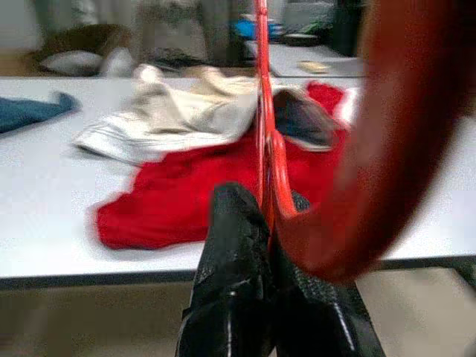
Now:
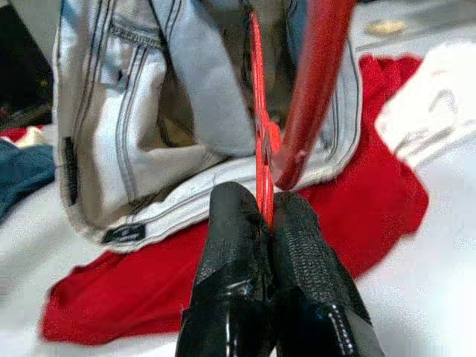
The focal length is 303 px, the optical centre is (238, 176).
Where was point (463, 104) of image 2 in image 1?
hidden
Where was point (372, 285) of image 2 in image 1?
hidden
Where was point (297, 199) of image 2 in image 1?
on the gripper
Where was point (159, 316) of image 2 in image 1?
hidden
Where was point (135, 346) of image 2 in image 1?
hidden
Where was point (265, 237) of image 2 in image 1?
on the gripper
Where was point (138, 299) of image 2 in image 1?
hidden
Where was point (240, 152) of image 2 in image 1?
hidden
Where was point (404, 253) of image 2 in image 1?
hidden
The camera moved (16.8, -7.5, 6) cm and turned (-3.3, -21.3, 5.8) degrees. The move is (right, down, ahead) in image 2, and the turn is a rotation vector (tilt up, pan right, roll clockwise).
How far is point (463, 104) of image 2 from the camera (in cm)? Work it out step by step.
In image 1: hidden, so can't triangulate
Estimated depth ≈ 31.4 cm
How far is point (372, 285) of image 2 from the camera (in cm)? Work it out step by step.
In image 1: hidden, so can't triangulate
Estimated depth ≈ 20.3 cm
